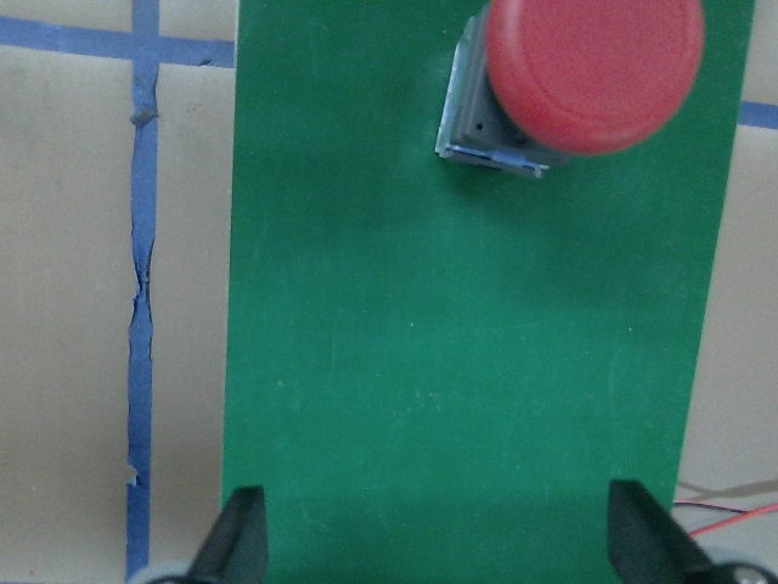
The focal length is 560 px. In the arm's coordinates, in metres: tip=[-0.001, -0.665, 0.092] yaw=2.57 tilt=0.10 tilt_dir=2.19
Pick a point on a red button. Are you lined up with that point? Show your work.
Red button: pixel (593, 72)
Going straight down, the gripper lands at: (422, 466)
Error right in the image ≈ 0.030 m
Error up in the image ≈ 0.109 m
Image right, in the arm's axes = (cos(yaw), sin(yaw)) = (cos(2.57), sin(2.57)) = (-0.841, 0.541)
Image up, in the arm's axes = (-sin(yaw), cos(yaw)) = (-0.541, -0.841)
Move = error right * image right + error up * image up = 0.030 * (-0.841, 0.541) + 0.109 * (-0.541, -0.841) = (-0.084, -0.075) m
Target = tip + move = (-0.001, -0.665) + (-0.084, -0.075) = (-0.085, -0.740) m
Distance to move = sqrt((-0.084)^2 + (-0.075)^2) = 0.113 m
Lined up (within 0.02 m)? 0.113 >= 0.02, so no
